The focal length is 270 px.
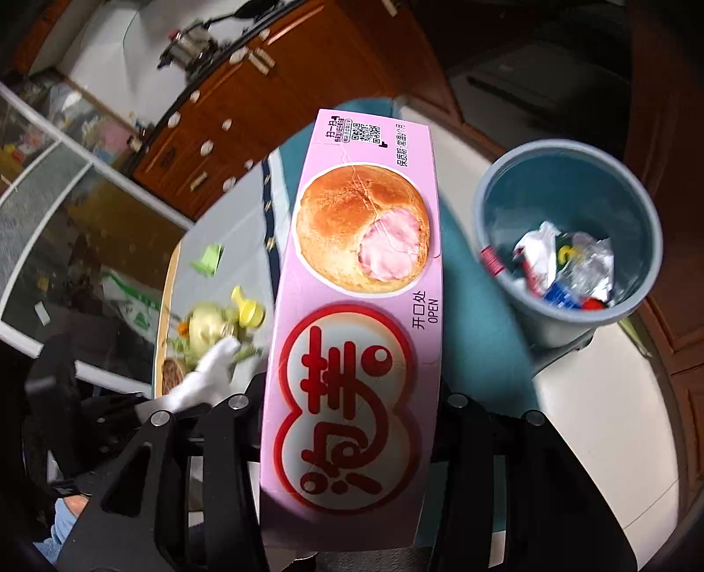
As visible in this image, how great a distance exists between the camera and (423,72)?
2.259 feet

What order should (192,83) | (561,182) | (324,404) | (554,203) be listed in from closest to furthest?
(324,404) → (561,182) → (554,203) → (192,83)

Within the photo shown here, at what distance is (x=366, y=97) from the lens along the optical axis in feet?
3.46

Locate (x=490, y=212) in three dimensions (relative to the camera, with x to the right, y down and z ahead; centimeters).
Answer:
(17.5, -8.7, 29.1)

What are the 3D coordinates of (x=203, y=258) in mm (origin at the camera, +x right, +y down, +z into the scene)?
(-270, -46, 451)

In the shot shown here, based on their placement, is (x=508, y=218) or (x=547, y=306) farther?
(x=508, y=218)

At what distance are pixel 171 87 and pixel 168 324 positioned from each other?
5.041 feet

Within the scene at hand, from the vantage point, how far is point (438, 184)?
854 millimetres

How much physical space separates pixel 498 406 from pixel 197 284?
1.563 feet

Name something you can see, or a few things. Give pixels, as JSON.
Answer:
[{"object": "white-framed glass partition", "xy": [66, 189]}]

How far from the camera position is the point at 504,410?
5.50 inches

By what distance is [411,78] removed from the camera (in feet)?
2.65

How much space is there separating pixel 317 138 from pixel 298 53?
3.833 feet

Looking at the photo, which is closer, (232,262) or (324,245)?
(324,245)

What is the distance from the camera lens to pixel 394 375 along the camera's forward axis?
0.07 metres

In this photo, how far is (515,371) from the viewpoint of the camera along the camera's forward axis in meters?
0.15

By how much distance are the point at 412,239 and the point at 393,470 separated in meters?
0.07

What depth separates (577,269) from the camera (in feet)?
1.01
